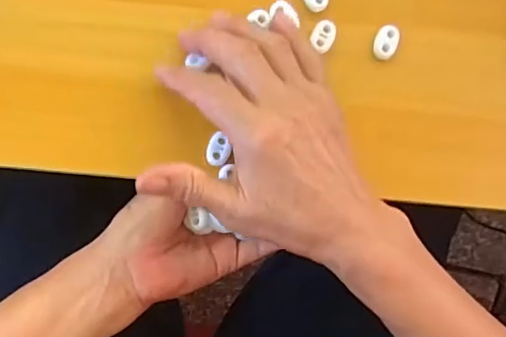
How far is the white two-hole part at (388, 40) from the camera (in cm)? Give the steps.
Edge pixels: (386, 24), (386, 61)
Physical size ≈ 2.5 cm
Size in the image = 61 − 24 = 37 px
Focal length ≈ 510 px
Depth = focal length × physical size / size in the image = 510 × 2.5 / 37 = 34.5 cm
